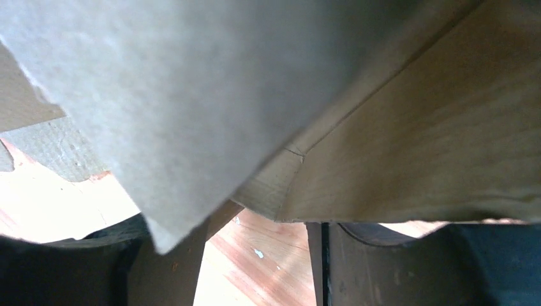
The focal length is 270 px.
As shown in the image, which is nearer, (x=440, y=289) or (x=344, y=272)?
(x=440, y=289)

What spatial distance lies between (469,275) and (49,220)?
0.25m

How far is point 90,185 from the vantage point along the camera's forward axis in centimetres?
19.7

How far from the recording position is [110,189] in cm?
19.6

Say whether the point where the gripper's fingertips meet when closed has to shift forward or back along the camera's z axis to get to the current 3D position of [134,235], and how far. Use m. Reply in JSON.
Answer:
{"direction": "back", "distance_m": 0.076}

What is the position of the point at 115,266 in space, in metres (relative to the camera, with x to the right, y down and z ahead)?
(-0.032, 0.024, 0.057)

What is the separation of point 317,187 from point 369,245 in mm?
51

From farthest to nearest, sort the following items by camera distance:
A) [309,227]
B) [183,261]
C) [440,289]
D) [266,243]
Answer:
[266,243] > [309,227] > [183,261] > [440,289]

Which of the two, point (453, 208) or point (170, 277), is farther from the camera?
point (170, 277)

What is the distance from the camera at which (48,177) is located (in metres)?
0.20

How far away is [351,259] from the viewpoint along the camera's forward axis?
0.218ft

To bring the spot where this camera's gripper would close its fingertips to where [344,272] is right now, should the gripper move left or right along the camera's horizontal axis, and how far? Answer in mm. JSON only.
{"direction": "right", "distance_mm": 26}

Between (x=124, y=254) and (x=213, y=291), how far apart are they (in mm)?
144

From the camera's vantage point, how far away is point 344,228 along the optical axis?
0.266 ft

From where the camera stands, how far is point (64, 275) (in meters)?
0.05

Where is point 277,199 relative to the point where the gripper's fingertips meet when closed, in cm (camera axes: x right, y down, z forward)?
(1.2, 1.3, 2.8)

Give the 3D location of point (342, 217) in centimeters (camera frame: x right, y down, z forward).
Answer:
(2.1, 1.9, 7.8)

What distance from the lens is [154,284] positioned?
0.251ft

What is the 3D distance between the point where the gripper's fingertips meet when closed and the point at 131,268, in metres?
0.09

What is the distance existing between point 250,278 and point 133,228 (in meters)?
0.12

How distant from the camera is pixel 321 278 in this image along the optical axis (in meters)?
0.10

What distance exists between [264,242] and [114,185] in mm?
115

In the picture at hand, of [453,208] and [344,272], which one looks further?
[344,272]

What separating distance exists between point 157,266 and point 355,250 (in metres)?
0.06

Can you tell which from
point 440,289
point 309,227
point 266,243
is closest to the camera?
point 440,289

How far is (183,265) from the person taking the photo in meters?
0.10

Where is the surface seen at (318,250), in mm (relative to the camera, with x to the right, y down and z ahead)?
(20, 39, 108)
